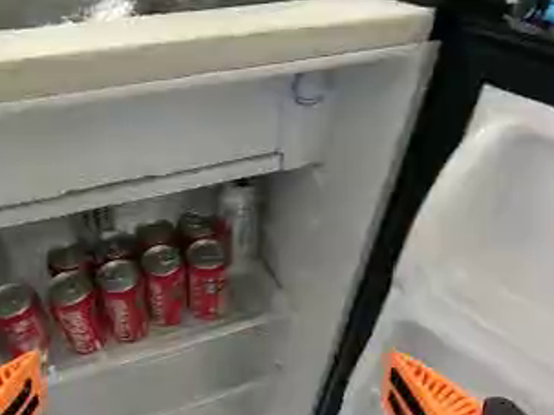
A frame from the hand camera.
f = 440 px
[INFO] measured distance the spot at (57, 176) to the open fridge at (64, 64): 15.1cm.
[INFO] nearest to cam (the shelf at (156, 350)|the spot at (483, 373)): The spot at (483, 373).
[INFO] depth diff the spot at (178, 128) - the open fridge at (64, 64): 15.3cm.
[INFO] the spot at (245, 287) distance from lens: 65.1cm.
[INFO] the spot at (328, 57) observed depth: 29.8cm.
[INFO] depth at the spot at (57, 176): 34.7cm.
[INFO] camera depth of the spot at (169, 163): 39.3cm.
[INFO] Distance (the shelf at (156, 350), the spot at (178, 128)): 29.8cm.
